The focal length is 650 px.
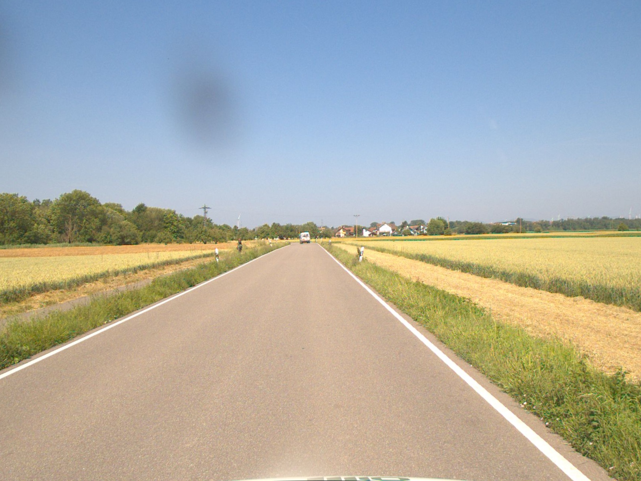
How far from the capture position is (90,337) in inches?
432

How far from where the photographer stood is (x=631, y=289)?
684 inches

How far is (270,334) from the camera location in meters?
10.2

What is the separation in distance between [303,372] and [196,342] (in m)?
2.97

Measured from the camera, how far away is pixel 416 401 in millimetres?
6200

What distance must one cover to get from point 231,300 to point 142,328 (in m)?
4.45

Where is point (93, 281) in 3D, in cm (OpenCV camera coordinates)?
(-968, 166, 2762)

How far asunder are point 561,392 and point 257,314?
26.5ft

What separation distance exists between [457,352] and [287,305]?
6411 millimetres

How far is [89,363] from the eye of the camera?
848cm

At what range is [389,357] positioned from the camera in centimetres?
832

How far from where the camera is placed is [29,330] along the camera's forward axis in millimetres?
10079

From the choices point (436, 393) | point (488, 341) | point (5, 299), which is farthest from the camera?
point (5, 299)

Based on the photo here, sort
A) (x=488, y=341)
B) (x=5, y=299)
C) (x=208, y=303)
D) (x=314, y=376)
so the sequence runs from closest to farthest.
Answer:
(x=314, y=376), (x=488, y=341), (x=208, y=303), (x=5, y=299)

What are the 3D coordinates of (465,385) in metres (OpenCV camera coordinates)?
(1.53, 1.45, 6.80)

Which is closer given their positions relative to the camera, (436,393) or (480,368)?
(436,393)

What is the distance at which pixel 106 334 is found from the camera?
11.3 meters

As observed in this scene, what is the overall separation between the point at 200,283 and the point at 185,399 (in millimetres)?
17382

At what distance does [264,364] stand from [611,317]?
10.00 metres

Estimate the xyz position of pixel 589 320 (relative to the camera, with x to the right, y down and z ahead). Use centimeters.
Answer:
(576, 164, 1382)

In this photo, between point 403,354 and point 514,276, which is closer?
point 403,354

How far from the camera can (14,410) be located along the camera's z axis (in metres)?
6.17
